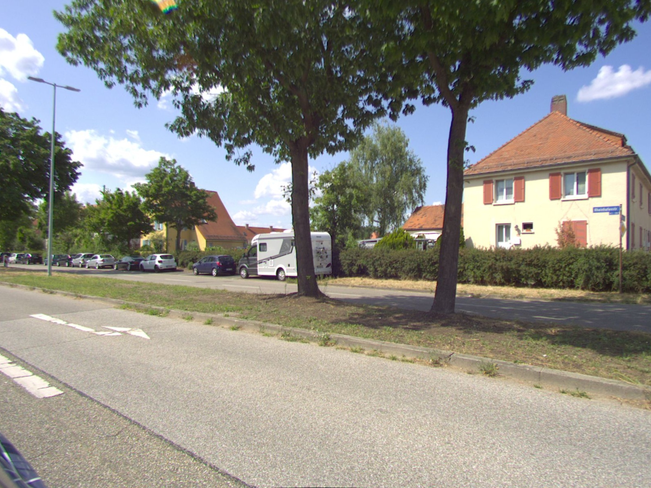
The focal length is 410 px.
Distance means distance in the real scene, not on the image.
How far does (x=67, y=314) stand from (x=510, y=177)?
77.3 ft

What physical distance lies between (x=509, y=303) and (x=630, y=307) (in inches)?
128

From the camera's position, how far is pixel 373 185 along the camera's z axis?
1414 inches

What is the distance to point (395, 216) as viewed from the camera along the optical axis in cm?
3623

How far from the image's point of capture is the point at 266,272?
24737mm

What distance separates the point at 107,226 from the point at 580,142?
139 feet

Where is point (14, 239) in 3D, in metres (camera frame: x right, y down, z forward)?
(-56.69, -0.77, 73.30)

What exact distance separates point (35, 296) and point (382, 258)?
15225mm

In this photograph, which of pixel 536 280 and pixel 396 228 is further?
pixel 396 228

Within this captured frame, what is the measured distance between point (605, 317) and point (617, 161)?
15.1m

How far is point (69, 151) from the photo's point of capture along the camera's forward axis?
35.0 meters

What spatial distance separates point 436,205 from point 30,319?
2952 centimetres

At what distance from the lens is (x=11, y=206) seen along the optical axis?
28.3m

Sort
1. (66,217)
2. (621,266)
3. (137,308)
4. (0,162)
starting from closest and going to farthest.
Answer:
(137,308) < (621,266) < (0,162) < (66,217)

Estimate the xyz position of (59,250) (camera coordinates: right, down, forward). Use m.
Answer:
(-35.76, 0.82, 54.15)

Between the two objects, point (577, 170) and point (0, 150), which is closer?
point (577, 170)

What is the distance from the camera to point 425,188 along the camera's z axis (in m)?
37.2

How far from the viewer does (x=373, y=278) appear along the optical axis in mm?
22468

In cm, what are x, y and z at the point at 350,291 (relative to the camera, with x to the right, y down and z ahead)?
(107, 201, 1753)

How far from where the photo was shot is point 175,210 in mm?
36516

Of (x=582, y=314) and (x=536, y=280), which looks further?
(x=536, y=280)

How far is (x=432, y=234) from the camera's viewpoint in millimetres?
31215

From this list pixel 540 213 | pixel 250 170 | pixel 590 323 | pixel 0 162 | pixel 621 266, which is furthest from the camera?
pixel 0 162
